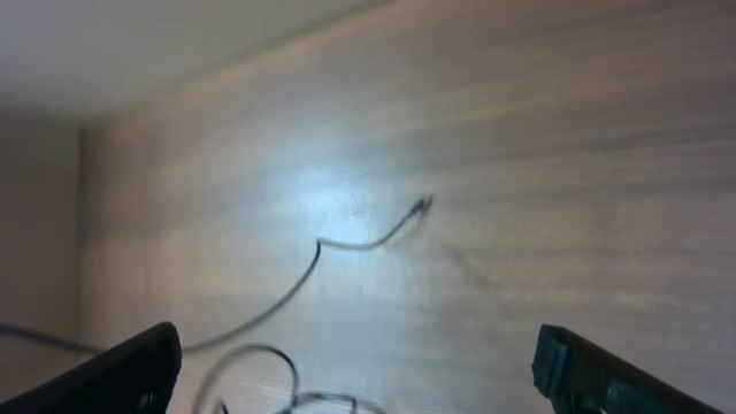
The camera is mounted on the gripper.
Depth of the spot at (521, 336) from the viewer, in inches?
15
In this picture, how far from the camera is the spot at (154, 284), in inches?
27
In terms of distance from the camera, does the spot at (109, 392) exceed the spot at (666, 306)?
no
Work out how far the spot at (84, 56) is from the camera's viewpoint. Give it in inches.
22
